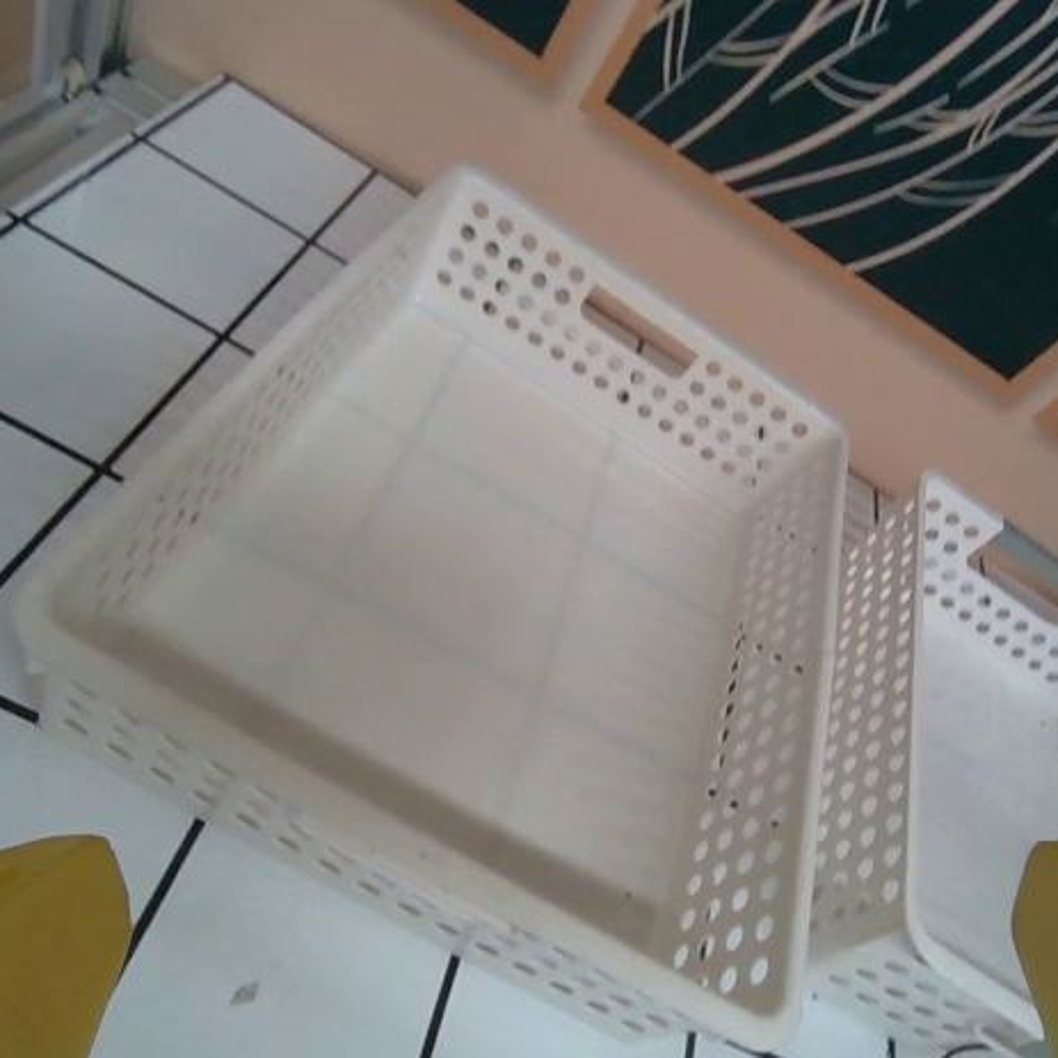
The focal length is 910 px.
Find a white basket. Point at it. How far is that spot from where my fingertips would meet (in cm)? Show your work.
Where the fingertips would meet: pixel (571, 882), depth ≈ 9.4 cm
White basket: pixel (458, 611), depth ≈ 39.6 cm
Forward = object depth − fingertip depth = 39.6 − 9.4 = 30.2 cm
Right of the fingertips ≈ -4.5 cm
Down from the fingertips ≈ -0.9 cm
Distance = √(forward² + right² + down²) = √(30.2² + (-4.5)² + (-0.9)²) = 30.5 cm
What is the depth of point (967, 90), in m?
0.465
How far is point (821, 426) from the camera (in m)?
0.491
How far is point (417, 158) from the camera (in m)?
0.551
